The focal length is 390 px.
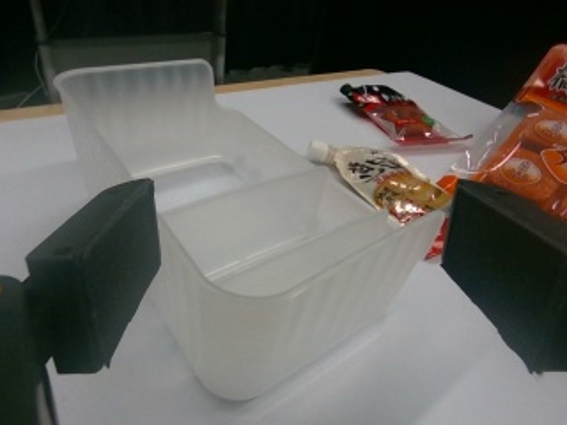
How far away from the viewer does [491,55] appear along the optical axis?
1.034 m

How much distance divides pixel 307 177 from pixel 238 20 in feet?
7.724

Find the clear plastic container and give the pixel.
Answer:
(257, 266)

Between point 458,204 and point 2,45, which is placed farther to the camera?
point 2,45

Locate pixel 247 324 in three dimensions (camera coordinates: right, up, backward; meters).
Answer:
(-0.013, -0.040, -0.138)

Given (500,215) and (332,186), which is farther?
(332,186)

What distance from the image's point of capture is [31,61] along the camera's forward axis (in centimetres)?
178.9

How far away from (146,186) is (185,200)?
0.225 m

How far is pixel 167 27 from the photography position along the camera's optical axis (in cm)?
192.7

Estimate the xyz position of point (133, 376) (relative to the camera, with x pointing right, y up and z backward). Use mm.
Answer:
(-76, -83, -192)

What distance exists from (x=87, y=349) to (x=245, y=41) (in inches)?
102.03

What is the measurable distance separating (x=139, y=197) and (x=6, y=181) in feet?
0.941

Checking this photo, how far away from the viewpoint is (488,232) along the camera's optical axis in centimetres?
8.9

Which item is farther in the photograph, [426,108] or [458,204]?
[426,108]

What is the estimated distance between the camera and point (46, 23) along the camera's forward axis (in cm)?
157.5

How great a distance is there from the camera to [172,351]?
0.206 meters

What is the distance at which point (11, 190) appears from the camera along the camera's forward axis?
0.295m

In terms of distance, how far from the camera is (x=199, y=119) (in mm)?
339
